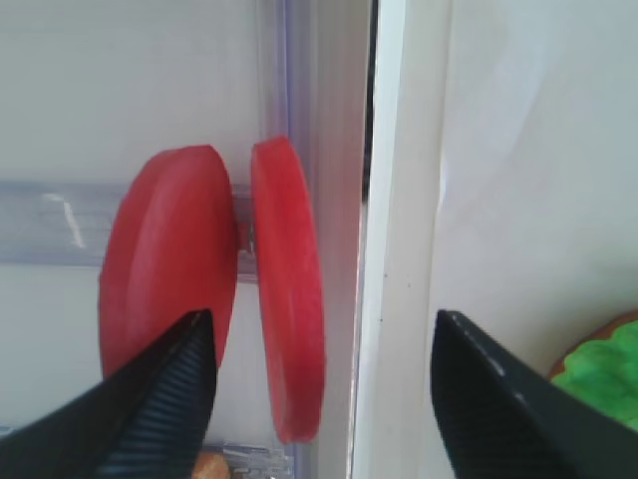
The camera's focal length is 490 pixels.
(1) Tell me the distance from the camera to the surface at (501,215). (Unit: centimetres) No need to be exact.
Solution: About 17 centimetres.
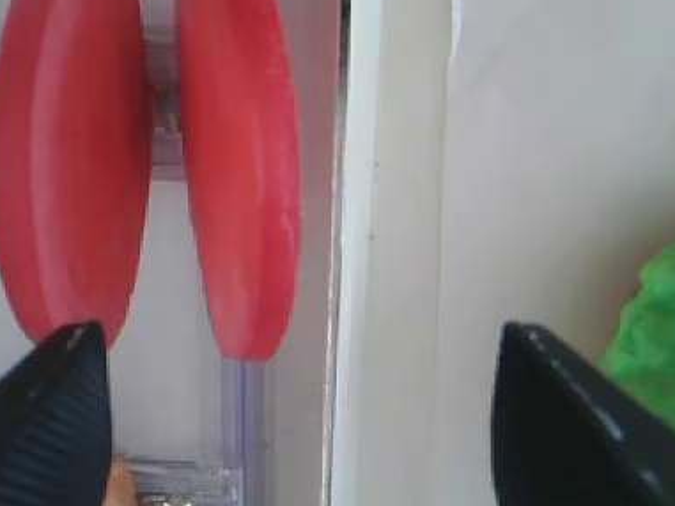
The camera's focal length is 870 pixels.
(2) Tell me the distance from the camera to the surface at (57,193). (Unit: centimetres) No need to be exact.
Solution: About 13 centimetres.
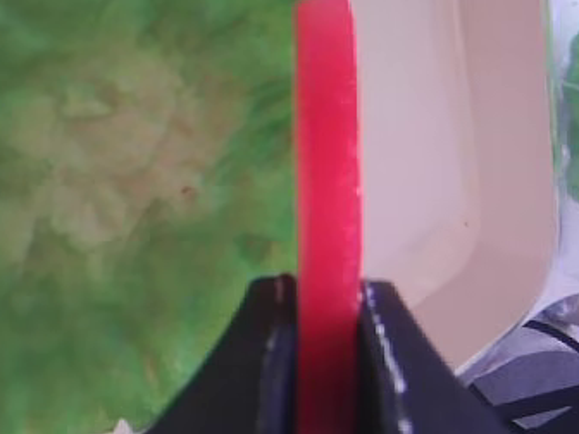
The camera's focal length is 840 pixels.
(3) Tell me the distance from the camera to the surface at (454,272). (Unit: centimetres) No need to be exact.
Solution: About 28 centimetres.
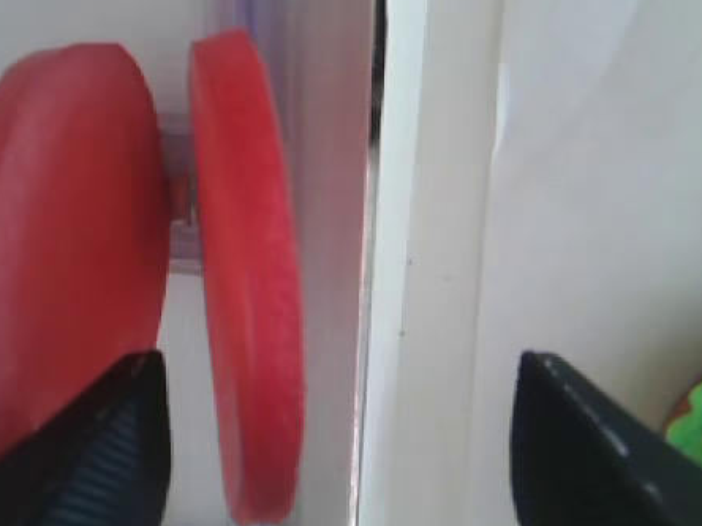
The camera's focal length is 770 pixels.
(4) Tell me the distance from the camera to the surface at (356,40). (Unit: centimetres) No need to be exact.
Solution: About 16 centimetres.
